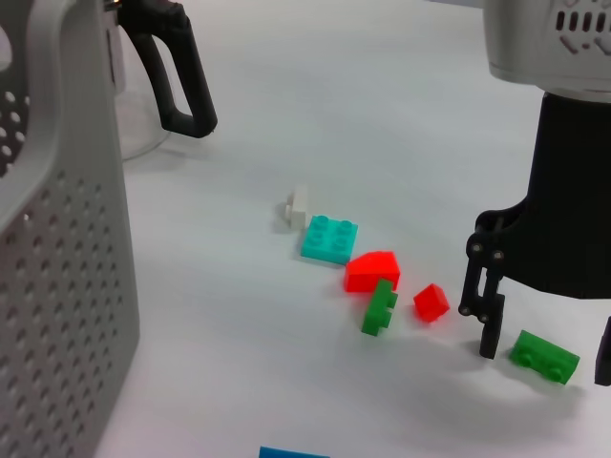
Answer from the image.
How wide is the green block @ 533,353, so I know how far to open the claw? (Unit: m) 0.016
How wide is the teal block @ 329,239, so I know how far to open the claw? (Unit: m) 0.030
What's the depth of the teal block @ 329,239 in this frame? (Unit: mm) 365
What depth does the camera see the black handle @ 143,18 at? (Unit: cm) 36.9
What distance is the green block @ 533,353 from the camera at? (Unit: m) 0.308
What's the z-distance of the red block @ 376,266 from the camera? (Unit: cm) 34.0
